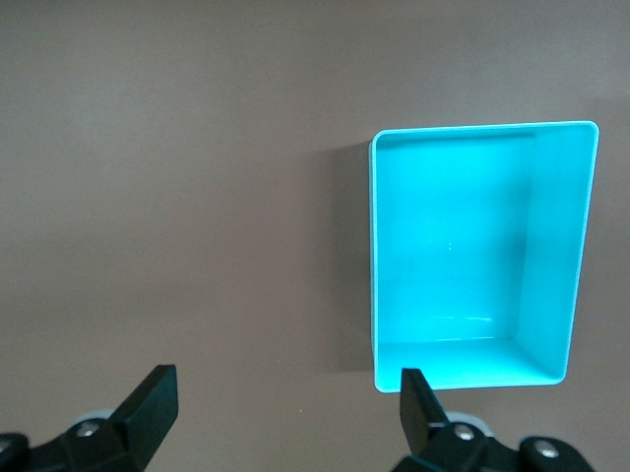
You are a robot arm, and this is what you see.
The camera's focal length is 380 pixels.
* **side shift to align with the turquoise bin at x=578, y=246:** 31.2 cm right
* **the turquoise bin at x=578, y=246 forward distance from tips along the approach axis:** 26.9 cm
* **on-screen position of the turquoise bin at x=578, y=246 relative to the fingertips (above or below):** above
